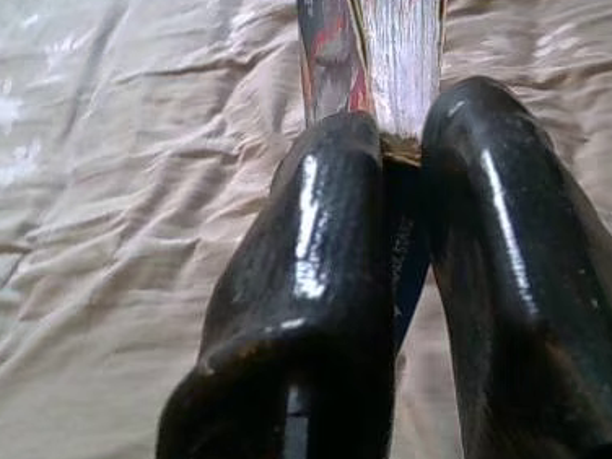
The picture puts point (70, 197) at a depth of 50 cm.
Comparing point (404, 90) with point (603, 33), the nearer to the camera is point (404, 90).
The real-world distance between point (603, 33) and point (404, 90) is approximately 47 cm.
Measured point to point, point (165, 129) and point (585, 114) are 33 cm apart.
The front-to-back separation from point (585, 114) back to point (165, 129) is 9 cm.
The vector from point (5, 214) to point (492, 18) has a length of 42 cm.
The scene depth at point (492, 18) is 54 cm.
